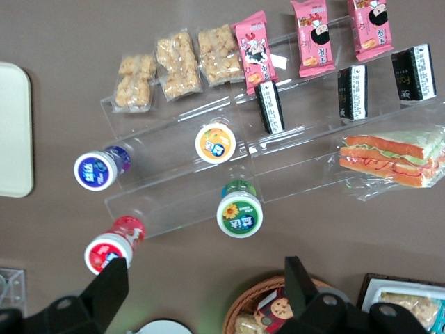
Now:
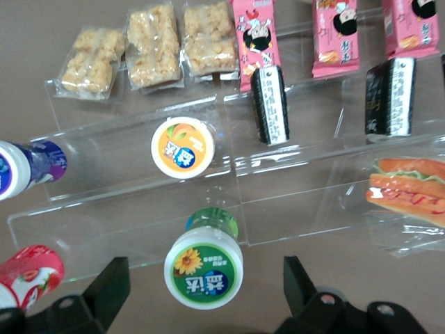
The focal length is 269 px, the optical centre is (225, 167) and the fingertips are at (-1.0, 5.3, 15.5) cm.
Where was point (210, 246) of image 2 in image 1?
[242, 201]
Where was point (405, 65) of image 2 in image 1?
[359, 70]
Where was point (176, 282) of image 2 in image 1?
[225, 224]
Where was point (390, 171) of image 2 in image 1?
[352, 145]
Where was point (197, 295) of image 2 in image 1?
[237, 230]
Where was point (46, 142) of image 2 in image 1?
[116, 148]
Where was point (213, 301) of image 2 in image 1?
[247, 232]
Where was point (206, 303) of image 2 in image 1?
[243, 233]
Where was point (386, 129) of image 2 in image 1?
[350, 115]
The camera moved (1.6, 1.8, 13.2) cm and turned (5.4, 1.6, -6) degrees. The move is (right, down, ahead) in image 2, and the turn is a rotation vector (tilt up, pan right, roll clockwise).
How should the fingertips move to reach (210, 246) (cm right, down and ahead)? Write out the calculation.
Same point in image 1: (242, 201)
Lens distortion: small
With the camera's turn undone = (242, 201) rotated by (-5.4, -1.6, 6) degrees = (230, 228)
Parallax in x = 230 - 210 = 20 px
Pixels from centre = 230 - 225 = 5 px
Depth = (focal length * move right - pixels from centre * move ahead) / parallax = (269 * 1.6 - 5 * 13.2) / 20 = (430.4 - 66) / 20 = 364.4 / 20 = 18.2 cm
Right of the camera = (x - centre x) * depth / focal length = (210 - 225) * 18.2 / 269 = -1.0 cm
Down from the camera = (y - centre y) * depth / focal length = (246 - 167) * 18.2 / 269 = 5.3 cm
From the fingertips = (right, down, depth) - fingertips = (-1.0, 5.3, 18.2) - (-1.0, 5.3, 15.5) = (0.0, 0.0, 2.7) cm
Is that point where the fingertips would close? no
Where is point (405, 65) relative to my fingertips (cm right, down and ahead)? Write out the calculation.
Same point in image 1: (359, 70)
Lens distortion: small
With the camera's turn undone = (359, 70) rotated by (-5.4, -1.6, 6) degrees = (354, 112)
Parallax in x = 354 - 405 = -51 px
Pixels from centre = 354 - 225 = 129 px
Depth = (focal length * move right - pixels from centre * move ahead) / parallax = (269 * 1.6 - 129 * 13.2) / (-51) = (430.4 - 1702.8) / (-51) = -1272.4 / (-51) = 24.9 cm
Right of the camera: about 16.8 cm
Down from the camera: about -9.6 cm
From the fingertips = (right, down, depth) - fingertips = (16.8, -9.6, 24.9) - (-1.0, 5.3, 15.5) = (17.8, -14.9, 9.4) cm
Is that point where the fingertips would close? no
